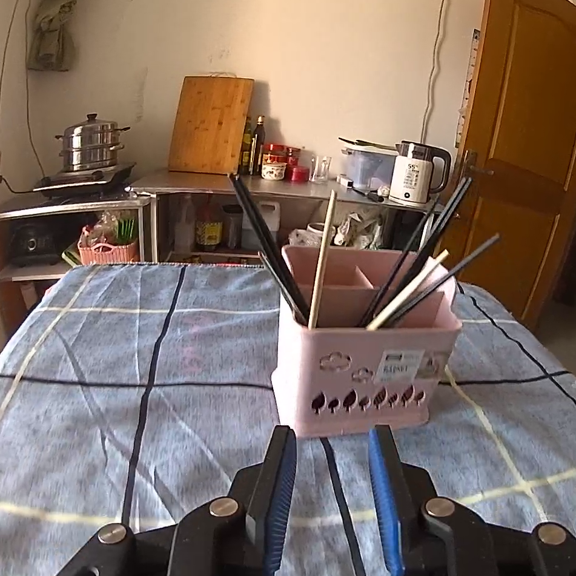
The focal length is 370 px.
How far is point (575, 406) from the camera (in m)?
0.403
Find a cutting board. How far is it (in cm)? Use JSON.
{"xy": [213, 105], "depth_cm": 127.7}
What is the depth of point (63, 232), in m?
1.120
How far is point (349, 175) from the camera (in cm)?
151.0
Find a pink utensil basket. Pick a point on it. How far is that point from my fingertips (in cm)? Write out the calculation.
Where the fingertips would meet: pixel (334, 436), depth ~ 13.1 cm
Pink utensil basket: pixel (341, 379), depth ~ 30.3 cm
Forward = object depth - fingertip depth = 30.3 - 13.1 = 17.2 cm
Right of the fingertips ~ 0.5 cm
Down from the fingertips ~ -0.3 cm
Straight-line distance = sqrt(forward**2 + right**2 + down**2) = sqrt(17.2**2 + 0.5**2 + (-0.3)**2) = 17.2 cm
